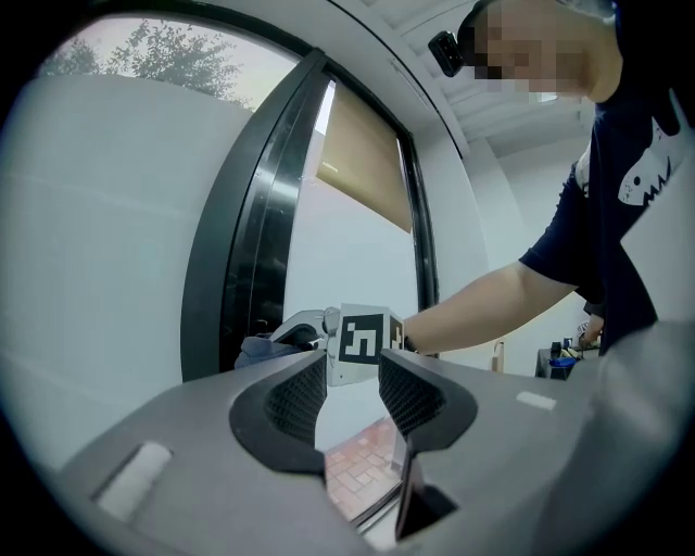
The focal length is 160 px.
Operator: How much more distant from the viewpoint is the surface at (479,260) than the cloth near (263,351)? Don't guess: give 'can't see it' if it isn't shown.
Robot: 21.2 inches
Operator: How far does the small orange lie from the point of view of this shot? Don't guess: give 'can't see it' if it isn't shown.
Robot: can't see it
